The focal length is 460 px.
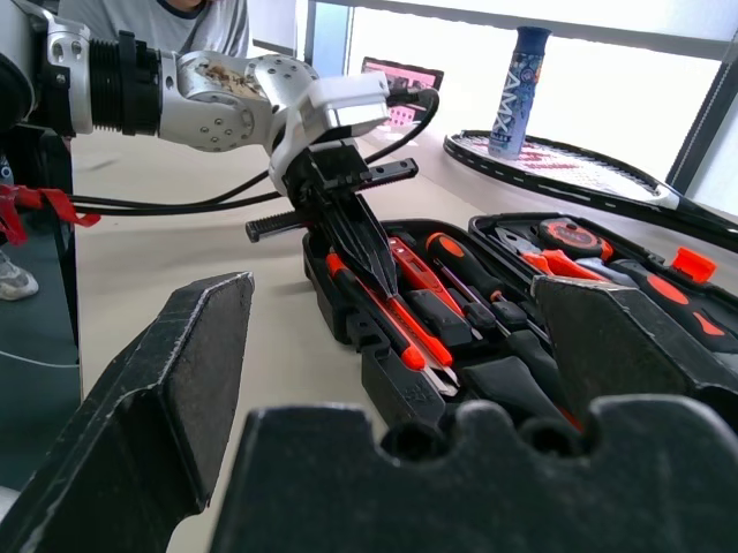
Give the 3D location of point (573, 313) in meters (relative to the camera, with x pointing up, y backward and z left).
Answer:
(-0.008, -0.087, -0.040)

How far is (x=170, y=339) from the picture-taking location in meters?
0.066

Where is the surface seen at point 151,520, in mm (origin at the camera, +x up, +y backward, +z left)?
(-33, -61, 29)

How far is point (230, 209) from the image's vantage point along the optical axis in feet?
1.264

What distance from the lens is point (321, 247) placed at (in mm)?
301

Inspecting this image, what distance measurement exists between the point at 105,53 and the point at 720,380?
33.3 centimetres

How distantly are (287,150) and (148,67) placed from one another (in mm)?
104

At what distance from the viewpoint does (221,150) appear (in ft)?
1.070

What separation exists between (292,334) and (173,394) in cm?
19.5

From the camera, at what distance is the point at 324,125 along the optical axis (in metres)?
0.250

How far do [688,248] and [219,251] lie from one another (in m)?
0.432

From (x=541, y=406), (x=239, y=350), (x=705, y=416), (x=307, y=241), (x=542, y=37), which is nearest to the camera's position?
(x=705, y=416)

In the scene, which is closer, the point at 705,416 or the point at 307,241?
the point at 705,416

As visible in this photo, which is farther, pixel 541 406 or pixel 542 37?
pixel 542 37

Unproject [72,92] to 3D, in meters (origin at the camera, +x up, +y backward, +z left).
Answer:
(0.108, -0.269, 0.174)

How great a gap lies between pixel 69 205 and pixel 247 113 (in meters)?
0.129

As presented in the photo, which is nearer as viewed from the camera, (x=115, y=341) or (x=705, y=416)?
(x=705, y=416)

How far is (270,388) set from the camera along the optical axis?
216 millimetres

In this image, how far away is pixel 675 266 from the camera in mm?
338

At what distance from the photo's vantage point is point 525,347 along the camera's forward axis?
0.790 ft

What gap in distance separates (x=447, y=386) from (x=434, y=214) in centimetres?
26.9

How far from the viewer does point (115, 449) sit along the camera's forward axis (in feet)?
0.182

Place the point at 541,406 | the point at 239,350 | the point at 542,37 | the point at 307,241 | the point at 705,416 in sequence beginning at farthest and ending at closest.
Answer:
the point at 542,37, the point at 307,241, the point at 541,406, the point at 239,350, the point at 705,416
